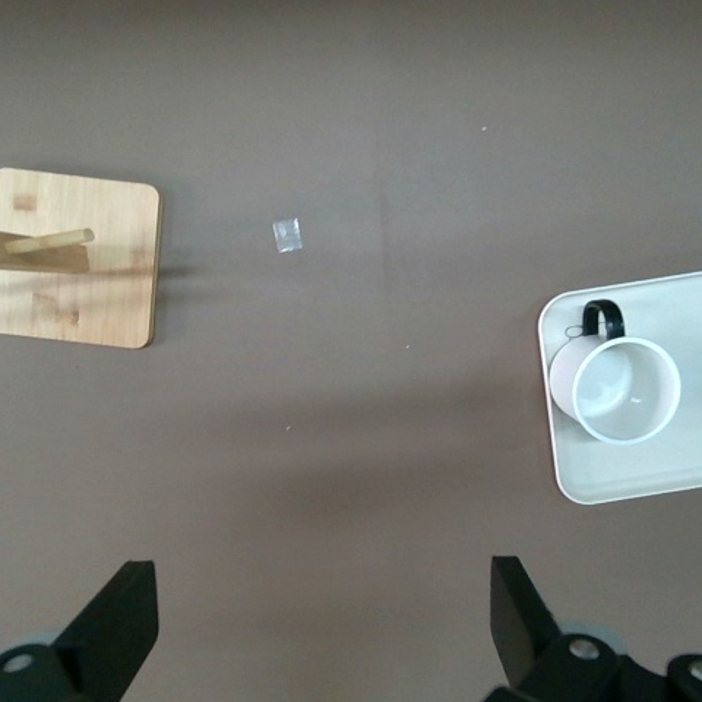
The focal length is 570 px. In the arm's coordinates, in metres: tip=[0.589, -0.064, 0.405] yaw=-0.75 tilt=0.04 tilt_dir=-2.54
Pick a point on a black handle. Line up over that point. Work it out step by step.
Black handle: pixel (607, 307)
Going straight down, the gripper lands at: (356, 368)
Gap right in the image ≈ 0.224 m
Gap up in the image ≈ 0.057 m
Image right, in the arm's axes = (cos(yaw), sin(yaw)) = (cos(-0.75), sin(-0.75)) = (0.732, -0.682)
Image up, in the arm's axes = (-sin(yaw), cos(yaw)) = (0.682, 0.732)
Move = gap right × image right + gap up × image up = 0.224 × (0.732, -0.682) + 0.057 × (0.682, 0.732) = (0.203, -0.111) m
Target = tip + move = (0.589, -0.064) + (0.203, -0.111) = (0.792, -0.175) m
Distance to move = √(0.203² + (-0.111)²) = 0.231 m
Lined up before the move (within 0.02 m)? 0.231 ≥ 0.02, so no
